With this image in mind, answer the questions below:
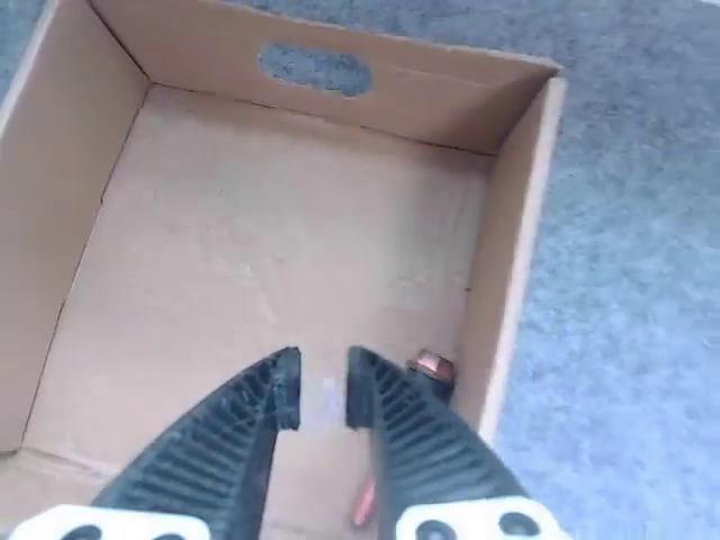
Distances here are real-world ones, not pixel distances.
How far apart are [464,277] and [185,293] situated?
127 millimetres

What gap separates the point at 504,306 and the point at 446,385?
0.233 feet

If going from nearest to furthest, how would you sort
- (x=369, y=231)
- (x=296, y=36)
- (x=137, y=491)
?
(x=137, y=491) → (x=296, y=36) → (x=369, y=231)

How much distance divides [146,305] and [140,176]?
63mm

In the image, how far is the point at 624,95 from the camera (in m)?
0.227

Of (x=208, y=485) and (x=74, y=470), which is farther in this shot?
(x=74, y=470)

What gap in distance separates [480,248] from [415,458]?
137mm

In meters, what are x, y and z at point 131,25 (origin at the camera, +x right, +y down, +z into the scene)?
(-0.099, -0.102, 0.213)

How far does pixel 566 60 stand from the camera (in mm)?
235

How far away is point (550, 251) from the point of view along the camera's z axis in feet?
0.718

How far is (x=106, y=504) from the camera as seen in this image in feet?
0.253

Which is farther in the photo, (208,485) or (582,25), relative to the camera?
(582,25)

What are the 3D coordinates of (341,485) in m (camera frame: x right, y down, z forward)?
(-0.011, 0.090, 0.213)

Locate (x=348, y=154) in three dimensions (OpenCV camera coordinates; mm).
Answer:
(-10, -54, 239)

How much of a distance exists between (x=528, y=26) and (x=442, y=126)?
2.76 inches

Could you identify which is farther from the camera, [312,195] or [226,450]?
[312,195]

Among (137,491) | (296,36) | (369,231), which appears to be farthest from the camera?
(369,231)

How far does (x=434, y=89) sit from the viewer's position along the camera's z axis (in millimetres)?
198

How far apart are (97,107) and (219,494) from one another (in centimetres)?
20.6

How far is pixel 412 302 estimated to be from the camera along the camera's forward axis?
0.734 ft

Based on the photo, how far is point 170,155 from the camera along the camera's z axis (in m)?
0.245

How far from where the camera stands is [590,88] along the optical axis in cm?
23.0

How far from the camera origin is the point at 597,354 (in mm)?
211
